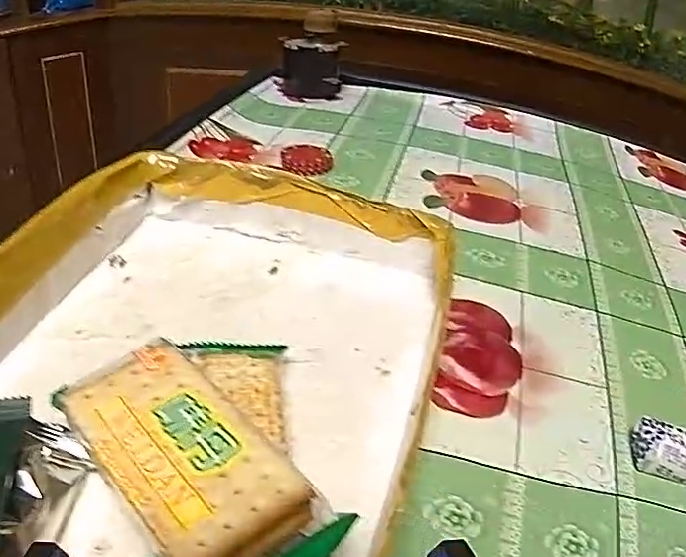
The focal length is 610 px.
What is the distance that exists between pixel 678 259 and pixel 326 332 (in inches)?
11.77

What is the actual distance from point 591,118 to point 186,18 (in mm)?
900

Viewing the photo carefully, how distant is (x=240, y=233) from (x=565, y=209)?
25.3cm

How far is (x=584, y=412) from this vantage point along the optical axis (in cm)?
26.9

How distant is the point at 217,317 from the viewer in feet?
0.958

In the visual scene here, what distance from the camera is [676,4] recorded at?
44.94 inches

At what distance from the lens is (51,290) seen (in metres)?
0.279

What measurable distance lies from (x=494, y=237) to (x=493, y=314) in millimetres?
90

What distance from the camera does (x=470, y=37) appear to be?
1189 mm

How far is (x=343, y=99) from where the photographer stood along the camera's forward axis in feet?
2.024

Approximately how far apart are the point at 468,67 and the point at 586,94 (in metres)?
0.258

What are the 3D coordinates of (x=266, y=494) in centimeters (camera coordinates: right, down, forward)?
(-2.1, 6.1, 16.5)

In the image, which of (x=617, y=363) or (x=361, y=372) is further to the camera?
(x=617, y=363)

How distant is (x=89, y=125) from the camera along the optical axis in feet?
4.615

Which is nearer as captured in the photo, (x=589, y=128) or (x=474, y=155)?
(x=474, y=155)

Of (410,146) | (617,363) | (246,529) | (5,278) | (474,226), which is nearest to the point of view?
(246,529)

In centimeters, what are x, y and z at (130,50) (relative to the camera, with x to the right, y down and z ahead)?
(-47.6, -56.0, 132.6)

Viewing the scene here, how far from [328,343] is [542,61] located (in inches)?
43.98

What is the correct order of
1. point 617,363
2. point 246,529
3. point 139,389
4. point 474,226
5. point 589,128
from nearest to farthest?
point 246,529 → point 139,389 → point 617,363 → point 474,226 → point 589,128

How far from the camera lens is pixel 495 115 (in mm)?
623

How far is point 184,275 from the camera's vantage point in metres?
0.317

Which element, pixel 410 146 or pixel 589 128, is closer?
pixel 410 146

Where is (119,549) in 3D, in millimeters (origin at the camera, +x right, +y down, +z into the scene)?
(-75, 91, 182)
